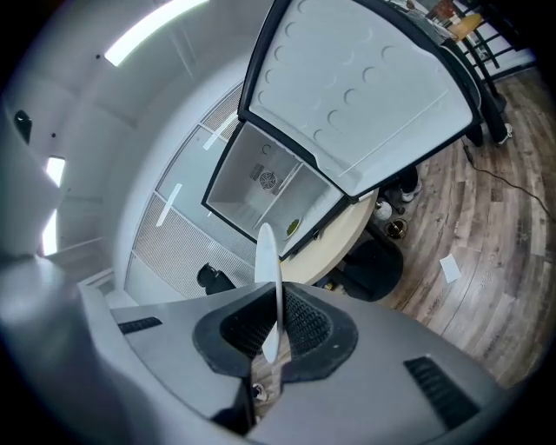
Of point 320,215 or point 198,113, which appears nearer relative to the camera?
point 320,215

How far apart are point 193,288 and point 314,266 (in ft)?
6.641

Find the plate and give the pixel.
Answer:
(267, 252)

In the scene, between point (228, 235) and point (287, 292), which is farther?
point (228, 235)

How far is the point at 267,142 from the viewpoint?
571mm

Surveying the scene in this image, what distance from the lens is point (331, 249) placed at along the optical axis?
38.5 centimetres

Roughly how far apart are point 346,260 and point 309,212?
0.889m

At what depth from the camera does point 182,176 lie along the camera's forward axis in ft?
4.775

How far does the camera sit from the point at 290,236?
0.611 metres

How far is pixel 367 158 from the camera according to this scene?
272mm

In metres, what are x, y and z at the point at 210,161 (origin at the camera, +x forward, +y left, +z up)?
(1.476, 0.869, 0.735)

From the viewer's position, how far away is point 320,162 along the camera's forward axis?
31.3 centimetres

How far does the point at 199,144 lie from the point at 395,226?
92.51 inches

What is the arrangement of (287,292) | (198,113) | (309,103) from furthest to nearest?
(198,113) → (309,103) → (287,292)

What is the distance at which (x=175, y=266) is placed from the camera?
60.97 inches

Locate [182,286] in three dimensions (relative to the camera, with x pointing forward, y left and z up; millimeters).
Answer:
(1582, 1447, -1014)

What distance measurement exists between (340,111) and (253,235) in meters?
0.523

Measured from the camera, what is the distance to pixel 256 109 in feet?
0.974
